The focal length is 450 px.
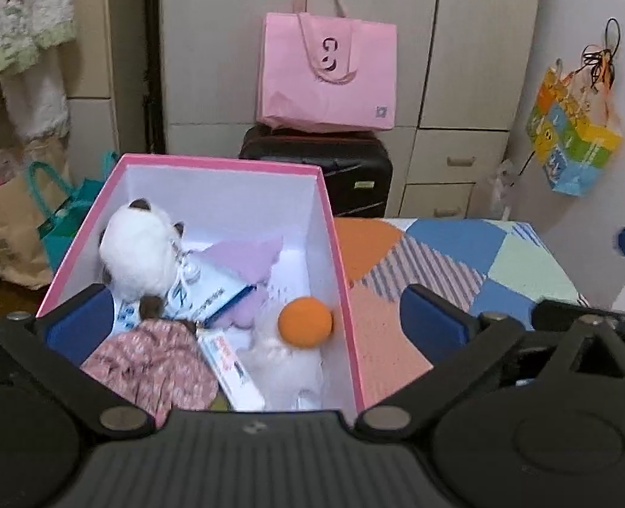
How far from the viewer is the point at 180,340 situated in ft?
1.038

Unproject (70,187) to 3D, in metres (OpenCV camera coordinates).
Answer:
(-0.628, -0.160, 1.039)

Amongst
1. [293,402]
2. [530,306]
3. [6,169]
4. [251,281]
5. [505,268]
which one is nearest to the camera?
[293,402]

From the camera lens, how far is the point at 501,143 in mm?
1304

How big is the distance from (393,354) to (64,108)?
3.658ft

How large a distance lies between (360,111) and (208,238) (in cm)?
63.4

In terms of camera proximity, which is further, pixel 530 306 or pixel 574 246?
pixel 574 246

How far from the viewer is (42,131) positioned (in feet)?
3.329

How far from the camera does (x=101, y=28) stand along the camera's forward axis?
3.180 ft

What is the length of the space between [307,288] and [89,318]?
0.345 m

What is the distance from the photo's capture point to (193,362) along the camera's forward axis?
308 millimetres

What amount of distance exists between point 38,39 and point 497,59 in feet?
3.978

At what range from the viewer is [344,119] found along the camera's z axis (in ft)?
3.221

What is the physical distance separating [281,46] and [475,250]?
0.649 metres

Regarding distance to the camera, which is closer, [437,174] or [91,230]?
[91,230]

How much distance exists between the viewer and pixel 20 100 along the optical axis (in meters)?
0.931

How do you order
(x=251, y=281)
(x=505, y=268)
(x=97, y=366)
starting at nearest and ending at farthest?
(x=97, y=366), (x=251, y=281), (x=505, y=268)

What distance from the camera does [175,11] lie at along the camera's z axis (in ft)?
2.937

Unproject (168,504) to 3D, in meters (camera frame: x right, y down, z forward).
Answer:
(-0.016, 0.031, 0.046)

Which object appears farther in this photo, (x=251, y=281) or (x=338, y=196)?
(x=338, y=196)

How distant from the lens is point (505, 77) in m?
1.161

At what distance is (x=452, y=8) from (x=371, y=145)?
1.440 feet

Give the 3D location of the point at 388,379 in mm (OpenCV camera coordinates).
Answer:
(69, 111, 384)
